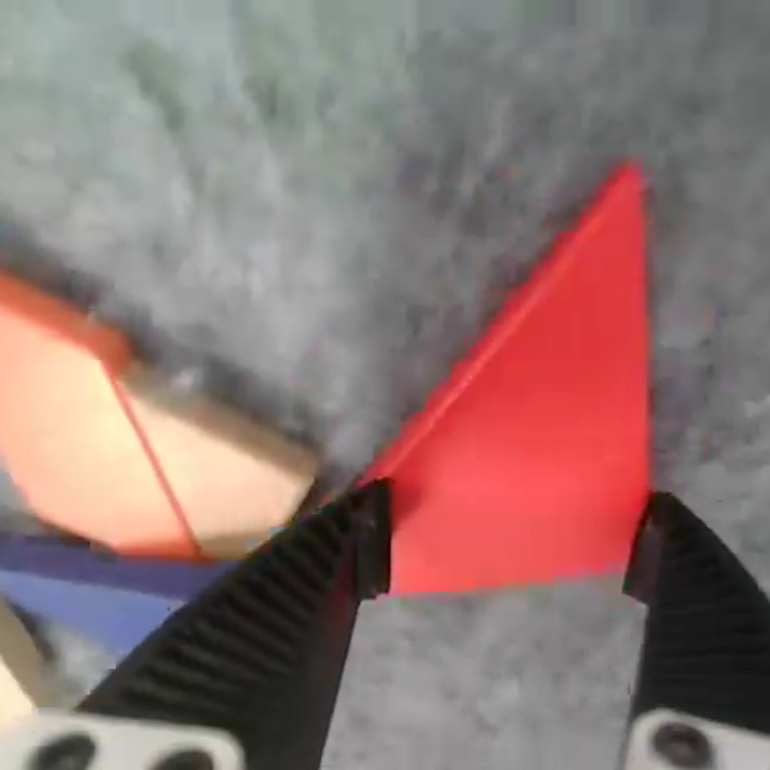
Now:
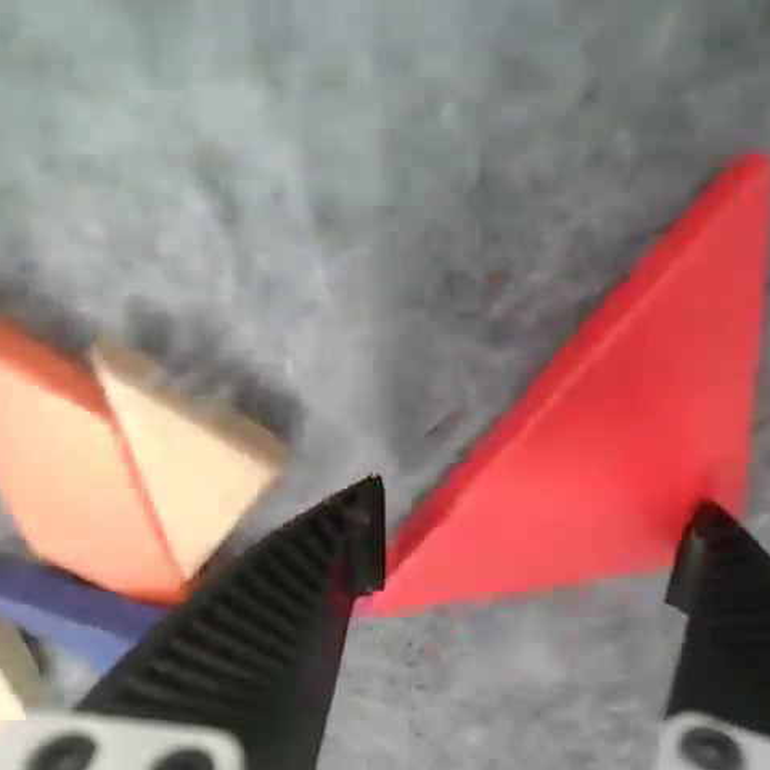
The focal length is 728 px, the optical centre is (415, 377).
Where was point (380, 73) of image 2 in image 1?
out of view
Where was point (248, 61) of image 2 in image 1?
out of view
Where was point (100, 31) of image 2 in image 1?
out of view
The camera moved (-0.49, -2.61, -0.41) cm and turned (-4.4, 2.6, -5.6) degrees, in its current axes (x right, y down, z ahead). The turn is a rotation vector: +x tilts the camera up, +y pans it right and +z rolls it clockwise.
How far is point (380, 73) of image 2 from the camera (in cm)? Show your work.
In image 1: out of view, so can't triangulate
Depth by eye ≈ 8.8 cm
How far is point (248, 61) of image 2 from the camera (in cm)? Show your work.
In image 1: out of view, so can't triangulate
Depth by eye ≈ 8.8 cm
